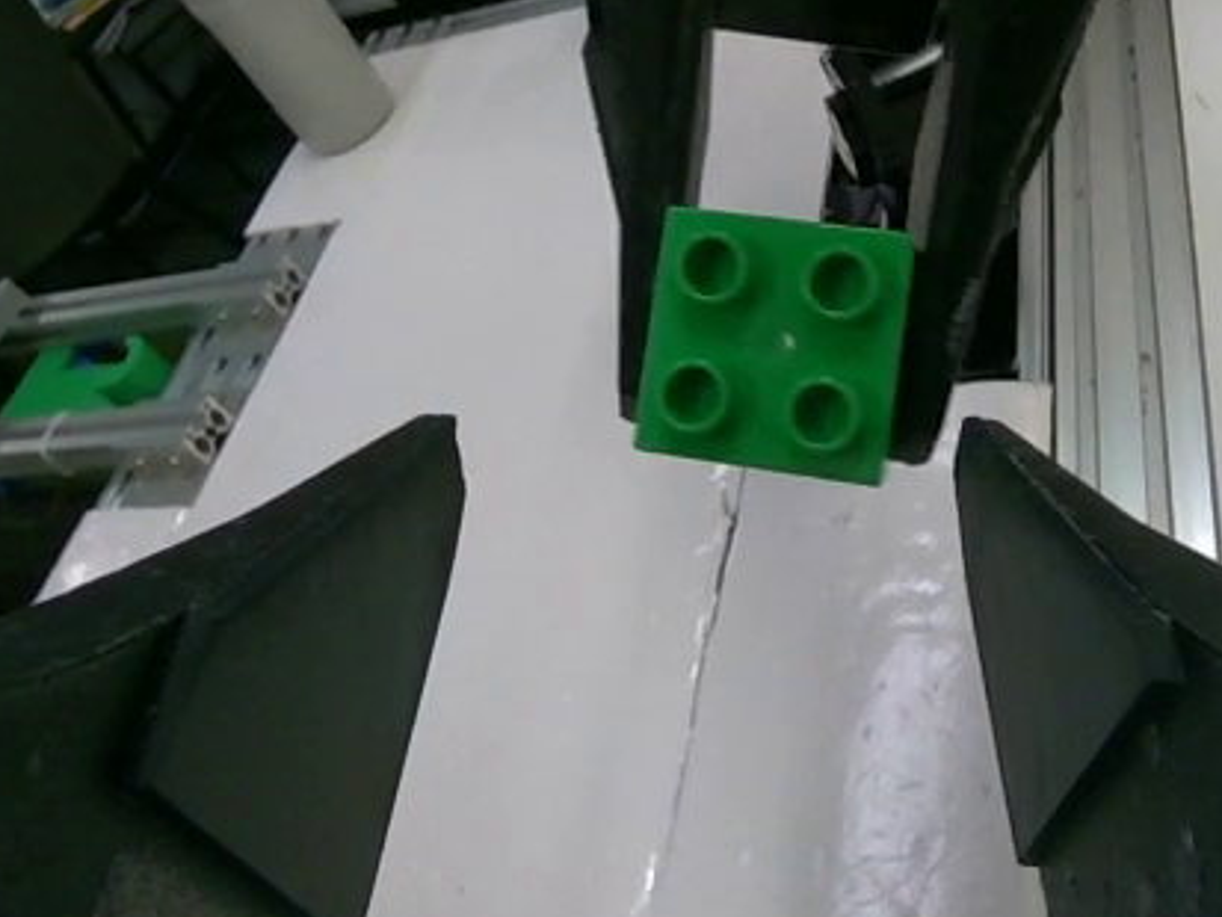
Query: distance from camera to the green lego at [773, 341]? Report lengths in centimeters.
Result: 14.8 centimeters
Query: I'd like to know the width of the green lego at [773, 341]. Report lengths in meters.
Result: 0.032 meters
